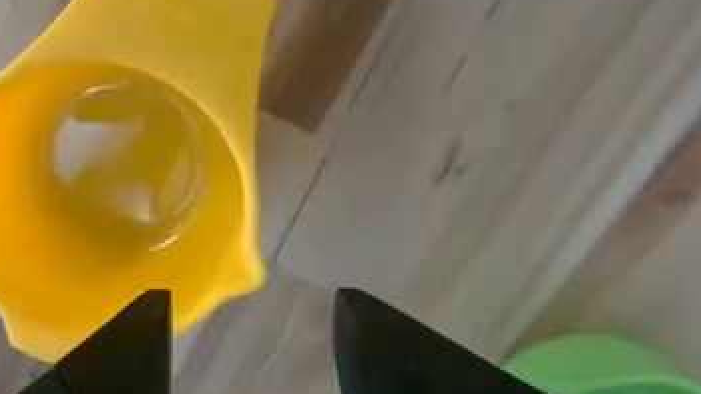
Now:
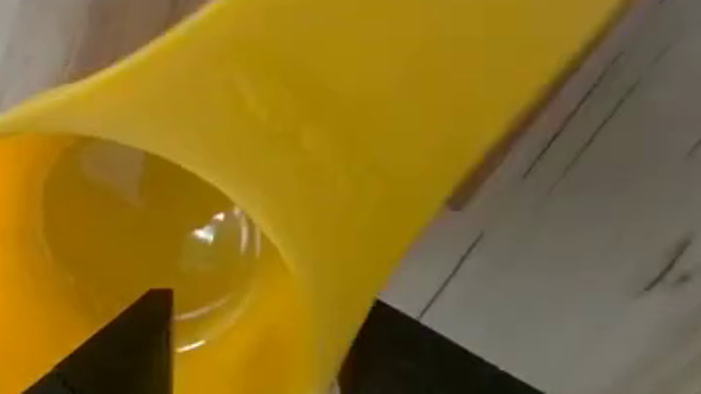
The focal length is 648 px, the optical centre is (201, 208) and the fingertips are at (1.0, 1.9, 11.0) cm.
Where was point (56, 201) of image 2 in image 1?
[61, 140]
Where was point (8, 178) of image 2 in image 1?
[33, 115]
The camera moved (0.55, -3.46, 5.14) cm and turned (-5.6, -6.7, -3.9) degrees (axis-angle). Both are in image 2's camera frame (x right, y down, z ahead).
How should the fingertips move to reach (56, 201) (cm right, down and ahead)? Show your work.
Match in image 1: (61, 140)
Lens distortion: small
Without the rotation = (61, 140) rotated by (5.6, 6.7, 3.9) degrees = (144, 70)
Shift in y = 70 − 201 = -131 px
Pixels from centre = 70 − 208 = -138 px
Depth = (focal length × move down − pixels from centre × move ahead) ÷ shift = (648 × (-3.46) − (-138) × 5.14) ÷ (-131) = (-2242.08 − (-709.32)) ÷ (-131) = -1532.76 ÷ (-131) = 11.7 cm
Right of the camera = (x − centre x) × depth ÷ focal length = (56 − 201) × 11.7 ÷ 648 = -2.6 cm
Down from the camera = (y − centre y) × depth ÷ focal length = (201 − 208) × 11.7 ÷ 648 = -0.1 cm
Offset = (right, down, depth) − fingertips = (-2.6, -0.1, 11.7) − (1.0, 1.9, 11.0) = (-3.6, -2.0, 0.7) cm
Is that point where the fingertips would close? maybe
